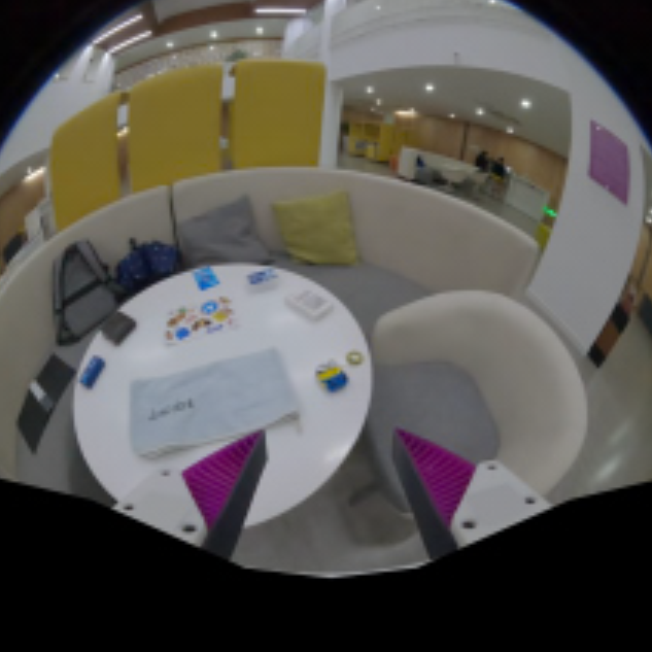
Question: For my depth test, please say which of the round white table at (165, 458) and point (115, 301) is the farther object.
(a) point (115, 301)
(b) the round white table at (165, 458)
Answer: a

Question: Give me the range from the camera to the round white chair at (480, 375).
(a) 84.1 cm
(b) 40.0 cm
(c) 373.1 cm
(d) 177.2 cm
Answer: a

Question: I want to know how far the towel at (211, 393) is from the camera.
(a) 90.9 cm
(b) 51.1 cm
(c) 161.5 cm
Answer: b

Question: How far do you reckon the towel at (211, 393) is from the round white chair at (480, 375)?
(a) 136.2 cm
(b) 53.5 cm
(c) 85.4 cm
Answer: c

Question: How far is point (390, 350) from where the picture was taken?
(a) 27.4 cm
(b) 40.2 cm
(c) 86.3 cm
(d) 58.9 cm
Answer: c

